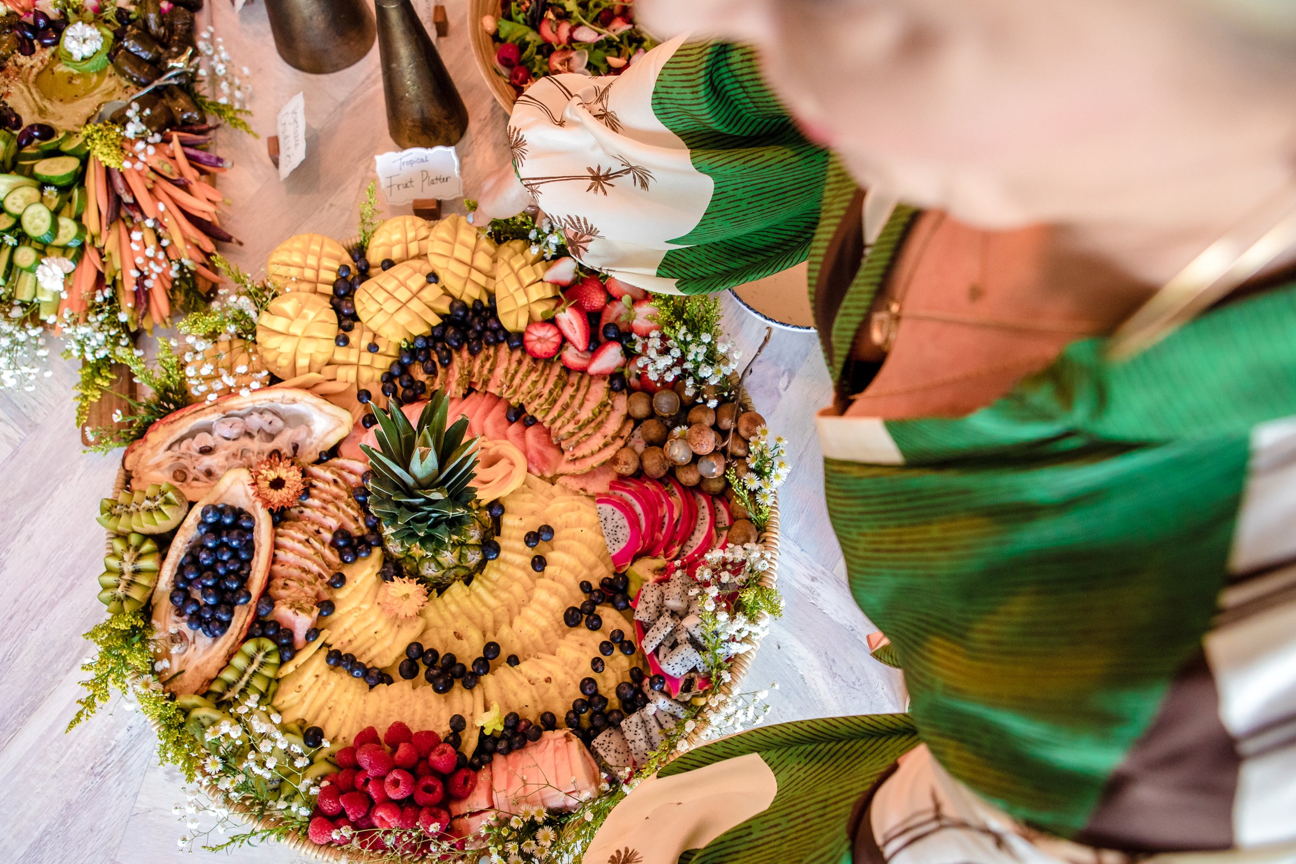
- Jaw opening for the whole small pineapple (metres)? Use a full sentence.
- A grasp on the whole small pineapple requires a jaw opening of about 0.087m.
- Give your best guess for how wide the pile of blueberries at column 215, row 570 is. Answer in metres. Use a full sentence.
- The span of the pile of blueberries at column 215, row 570 from edge to edge is 0.062m.
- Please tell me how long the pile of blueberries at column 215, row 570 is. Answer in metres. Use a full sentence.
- In real life, the pile of blueberries at column 215, row 570 is about 0.117m long.
